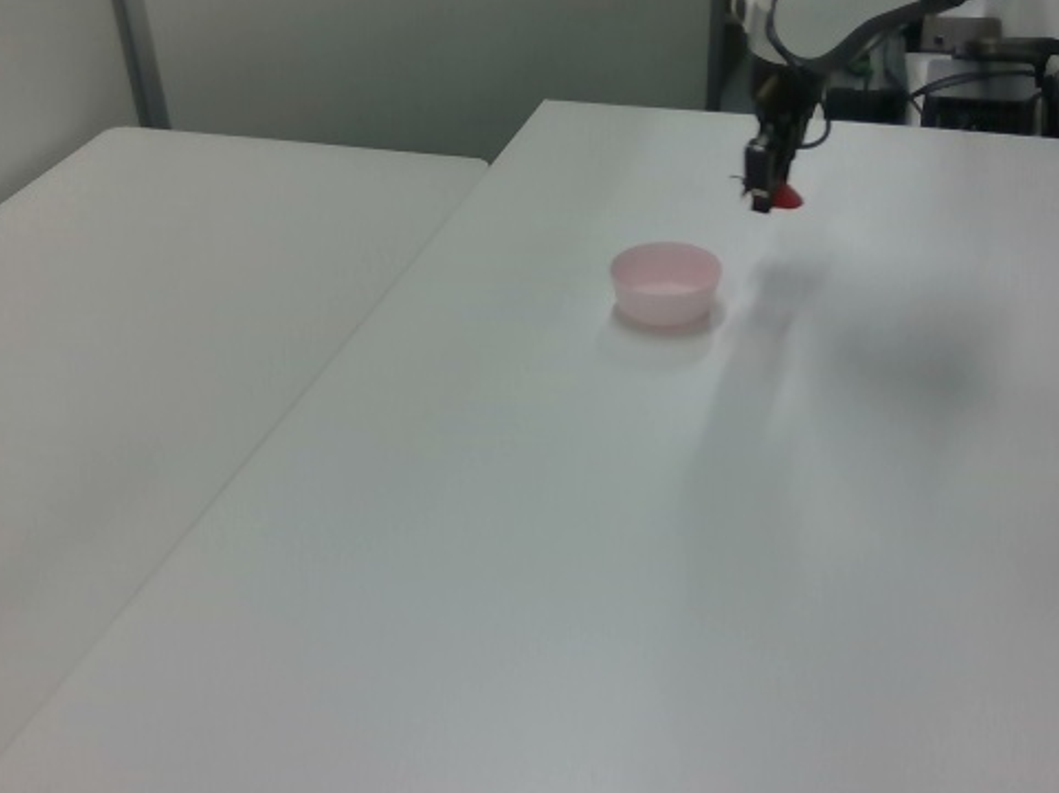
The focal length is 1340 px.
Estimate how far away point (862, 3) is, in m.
1.106
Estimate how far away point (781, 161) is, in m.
1.386
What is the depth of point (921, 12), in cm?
108.1
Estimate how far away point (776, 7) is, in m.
1.159
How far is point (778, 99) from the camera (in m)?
1.330
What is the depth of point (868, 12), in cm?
110.7
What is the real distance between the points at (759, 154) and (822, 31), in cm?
22.0
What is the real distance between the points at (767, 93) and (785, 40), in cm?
16.8
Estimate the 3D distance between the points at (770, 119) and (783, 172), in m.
0.112
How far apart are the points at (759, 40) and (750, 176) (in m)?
0.142
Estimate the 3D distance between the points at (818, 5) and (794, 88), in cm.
19.4
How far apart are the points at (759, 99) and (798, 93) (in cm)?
4.1
